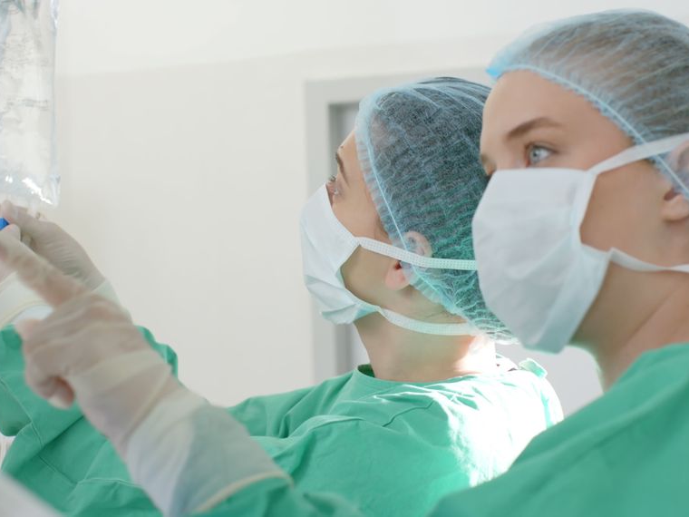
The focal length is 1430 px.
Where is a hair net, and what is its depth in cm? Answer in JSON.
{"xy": [429, 181], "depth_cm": 125.7}
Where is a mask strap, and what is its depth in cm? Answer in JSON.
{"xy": [667, 147], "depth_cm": 100.0}
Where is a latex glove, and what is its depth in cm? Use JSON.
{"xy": [50, 243], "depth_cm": 128.5}
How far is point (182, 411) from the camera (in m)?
0.876
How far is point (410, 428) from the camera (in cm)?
116.5
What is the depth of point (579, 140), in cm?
102.5
